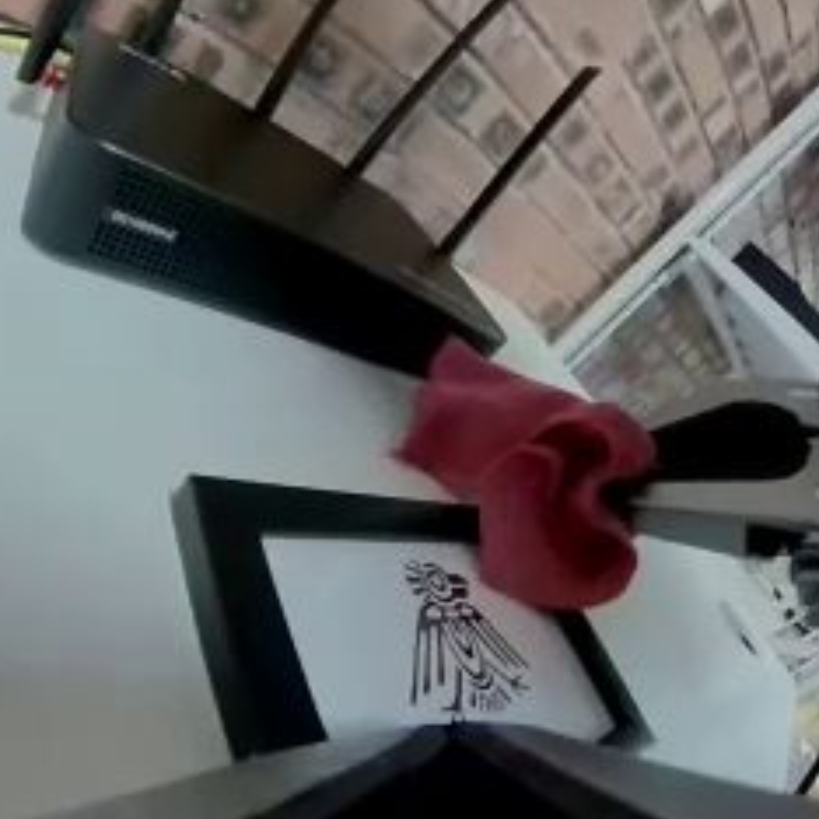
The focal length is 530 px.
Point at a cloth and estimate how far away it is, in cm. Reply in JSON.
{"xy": [523, 467], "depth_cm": 20.6}
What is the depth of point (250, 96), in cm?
36.9
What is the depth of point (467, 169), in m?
0.531
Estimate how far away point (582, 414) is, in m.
0.211
